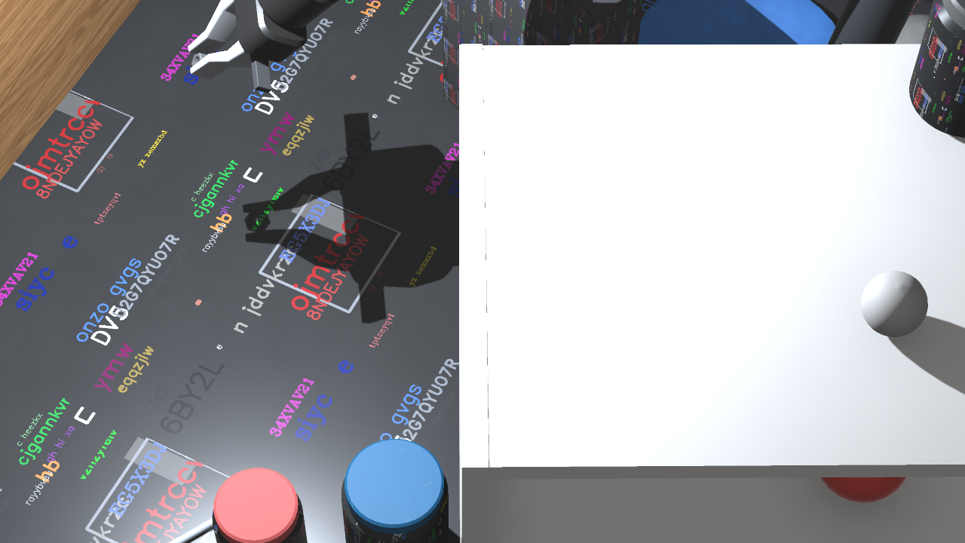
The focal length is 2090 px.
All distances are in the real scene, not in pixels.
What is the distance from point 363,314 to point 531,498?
494mm

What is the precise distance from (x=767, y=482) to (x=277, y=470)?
1.695 feet

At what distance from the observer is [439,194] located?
6.279ft

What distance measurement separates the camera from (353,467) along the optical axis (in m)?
1.628

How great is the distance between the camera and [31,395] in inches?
70.68

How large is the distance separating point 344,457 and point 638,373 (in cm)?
56.1

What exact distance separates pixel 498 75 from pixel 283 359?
1.704 feet

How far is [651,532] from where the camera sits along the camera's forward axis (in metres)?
1.369

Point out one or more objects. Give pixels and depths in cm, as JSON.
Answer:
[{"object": "jar", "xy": [395, 495], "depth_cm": 161.5}]

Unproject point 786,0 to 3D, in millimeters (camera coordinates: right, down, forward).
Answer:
(294, -262, 2020)

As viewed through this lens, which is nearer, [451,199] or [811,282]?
[811,282]

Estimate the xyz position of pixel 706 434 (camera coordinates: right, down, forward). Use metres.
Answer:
(0.132, 0.096, 1.233)

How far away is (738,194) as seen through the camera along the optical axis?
1.327 m

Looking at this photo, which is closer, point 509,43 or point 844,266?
point 844,266

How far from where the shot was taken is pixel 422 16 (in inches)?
79.81

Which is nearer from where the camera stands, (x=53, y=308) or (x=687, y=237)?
(x=687, y=237)

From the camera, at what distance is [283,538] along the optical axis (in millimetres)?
1587

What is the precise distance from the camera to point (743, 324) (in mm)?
1274
